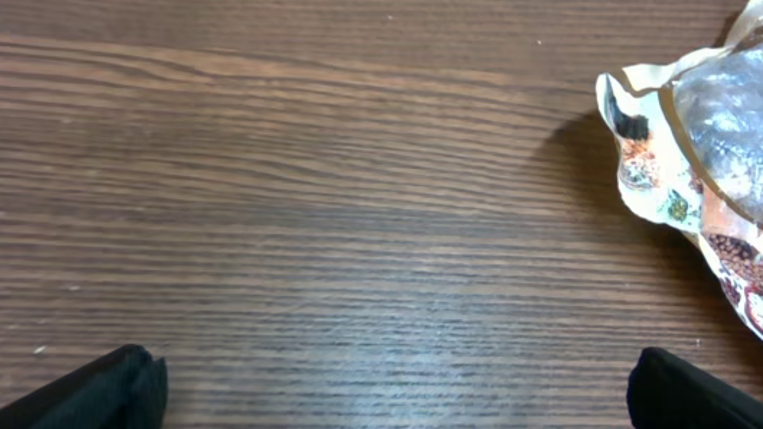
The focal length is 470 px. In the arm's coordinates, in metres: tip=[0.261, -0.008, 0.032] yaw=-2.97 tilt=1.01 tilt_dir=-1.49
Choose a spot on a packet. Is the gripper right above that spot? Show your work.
Packet: pixel (723, 119)
Going straight down, the gripper lands at: (353, 407)
Error right in the image ~ 0.132 m
Error up in the image ~ 0.099 m
Image right, in the arm's axes = (cos(yaw), sin(yaw)) = (cos(-2.97), sin(-2.97)) = (-0.985, -0.171)
Image up, in the arm's axes = (-sin(yaw), cos(yaw)) = (0.171, -0.985)
Move = error right * image right + error up * image up = 0.132 * (-0.985, -0.171) + 0.099 * (0.171, -0.985) = (-0.113, -0.120) m
New position = tip + move = (0.261, -0.008) + (-0.113, -0.120) = (0.148, -0.128) m
Length of the move = sqrt((-0.113)**2 + (-0.120)**2) = 0.165 m
Lined up (within 0.02 m)? 0.165 >= 0.02, so no
